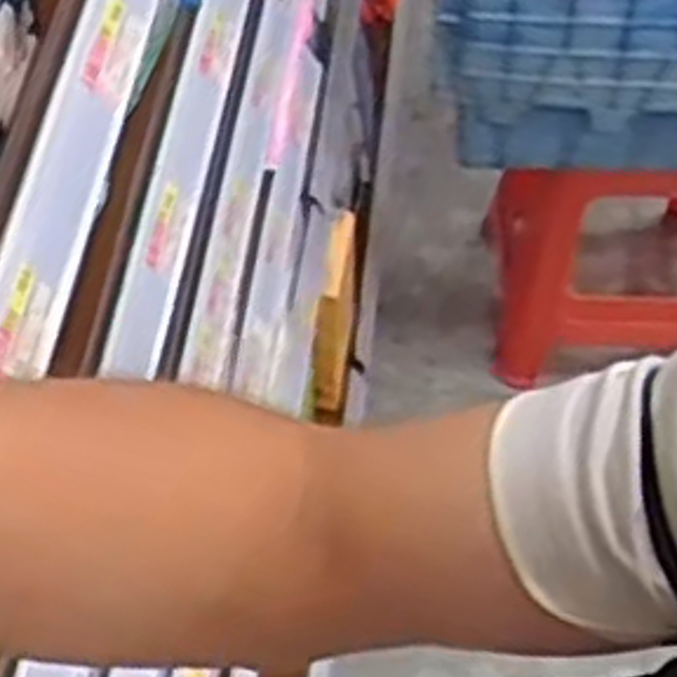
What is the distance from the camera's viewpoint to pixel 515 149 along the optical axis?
175.8cm

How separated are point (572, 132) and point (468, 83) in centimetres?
17.2

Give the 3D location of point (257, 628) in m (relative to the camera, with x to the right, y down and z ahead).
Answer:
(-0.023, 0.084, 0.418)

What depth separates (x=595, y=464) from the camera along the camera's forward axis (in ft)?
1.230

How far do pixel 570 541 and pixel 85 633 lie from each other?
13.0 cm

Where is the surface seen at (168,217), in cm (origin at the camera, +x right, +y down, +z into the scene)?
(-10.0, -7.1, 84.4)

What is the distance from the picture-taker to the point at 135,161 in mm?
799

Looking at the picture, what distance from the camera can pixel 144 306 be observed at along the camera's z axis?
0.798 meters

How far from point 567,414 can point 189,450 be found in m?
0.105

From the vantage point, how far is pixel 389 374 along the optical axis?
80.96 inches

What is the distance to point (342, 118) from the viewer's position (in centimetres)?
195.9

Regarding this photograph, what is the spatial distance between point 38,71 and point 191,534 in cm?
29.3

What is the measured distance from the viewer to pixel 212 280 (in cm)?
101.0

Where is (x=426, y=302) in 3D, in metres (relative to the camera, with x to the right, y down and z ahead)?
(0.135, -0.056, 2.210)

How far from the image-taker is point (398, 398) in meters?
2.069

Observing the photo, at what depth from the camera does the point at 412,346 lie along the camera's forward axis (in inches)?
83.77
